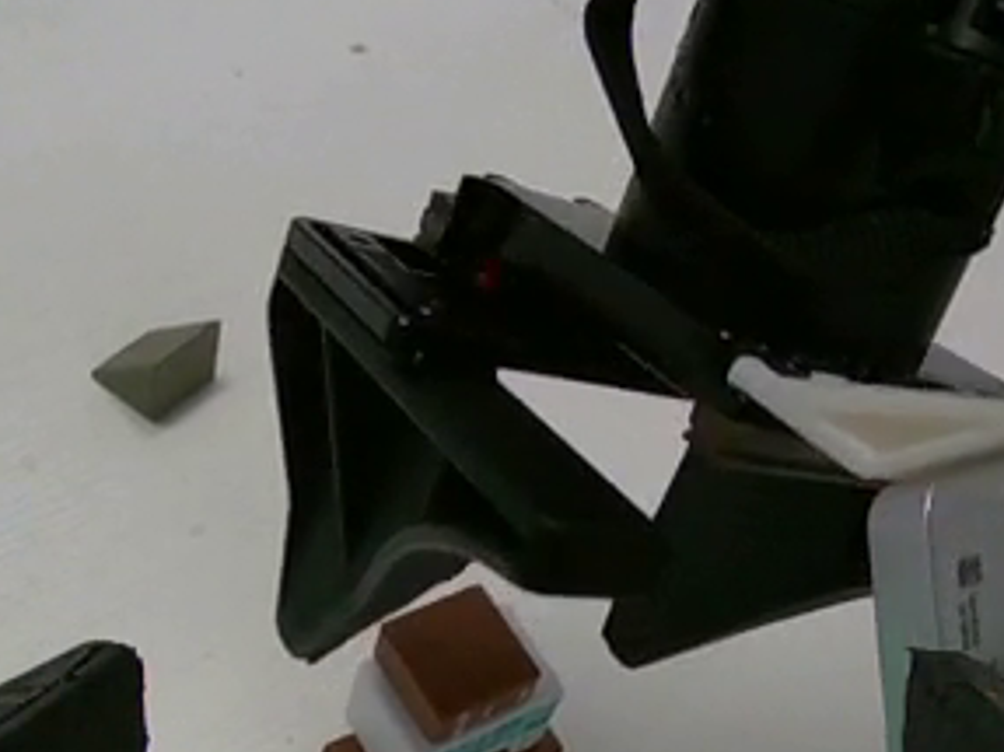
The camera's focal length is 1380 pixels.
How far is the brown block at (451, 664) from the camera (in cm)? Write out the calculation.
Physical span ~ 3.2 cm
Edges: (396, 692), (515, 633)
Span in the image = sqrt((515 - 396)**2 + (692 - 633)**2) = 133 px
Distance = focal length * physical span / span in the image = 1380 * 3.2 / 133 = 33.2 cm
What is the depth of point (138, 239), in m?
0.483
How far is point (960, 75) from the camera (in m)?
0.200
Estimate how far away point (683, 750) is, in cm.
41.9
